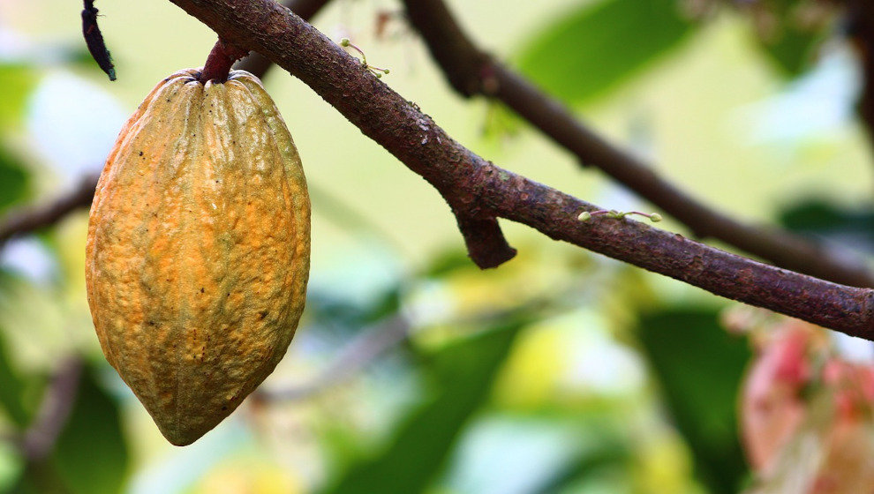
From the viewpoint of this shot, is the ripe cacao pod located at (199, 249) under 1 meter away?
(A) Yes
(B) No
(A)
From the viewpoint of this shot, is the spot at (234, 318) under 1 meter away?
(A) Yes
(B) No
(A)
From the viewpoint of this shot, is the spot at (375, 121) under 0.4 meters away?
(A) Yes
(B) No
(B)
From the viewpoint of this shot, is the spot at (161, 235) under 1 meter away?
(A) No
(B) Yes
(B)
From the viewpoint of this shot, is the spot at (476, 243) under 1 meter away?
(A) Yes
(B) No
(A)
